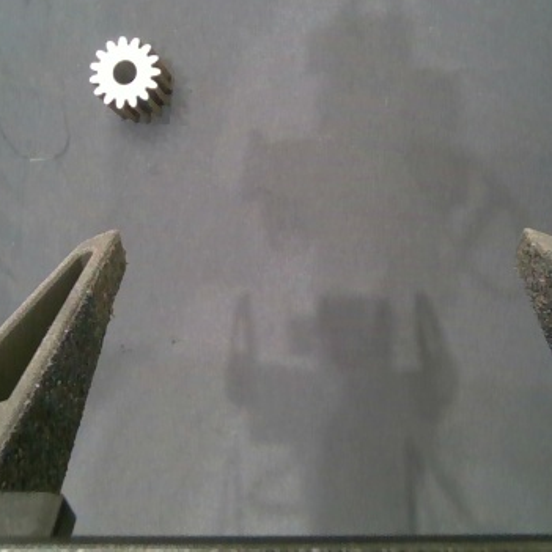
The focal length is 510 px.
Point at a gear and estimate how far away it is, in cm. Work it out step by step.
Position in the image: (131, 79)
Edge pixels: (106, 104), (155, 55)
Apparent size = √((155 − 106)² + (104 − 55)²) = 69 px
True size ≈ 4.0 cm
Depth = focal length × true size / apparent size = 510 × 4.0 / 69 = 29.6 cm
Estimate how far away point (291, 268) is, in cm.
30.4
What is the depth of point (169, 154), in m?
0.314
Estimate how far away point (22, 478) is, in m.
0.075
